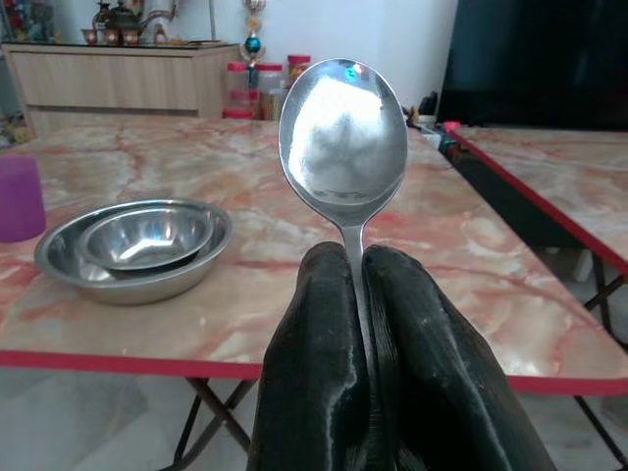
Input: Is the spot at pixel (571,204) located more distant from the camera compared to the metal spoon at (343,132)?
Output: yes
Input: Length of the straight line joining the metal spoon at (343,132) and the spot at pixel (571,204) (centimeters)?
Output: 63.1
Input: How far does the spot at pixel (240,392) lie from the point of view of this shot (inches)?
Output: 28.6
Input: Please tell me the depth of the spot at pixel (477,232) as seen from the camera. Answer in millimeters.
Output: 507
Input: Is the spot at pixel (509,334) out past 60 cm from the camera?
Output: no
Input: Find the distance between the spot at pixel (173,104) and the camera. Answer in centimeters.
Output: 118.1
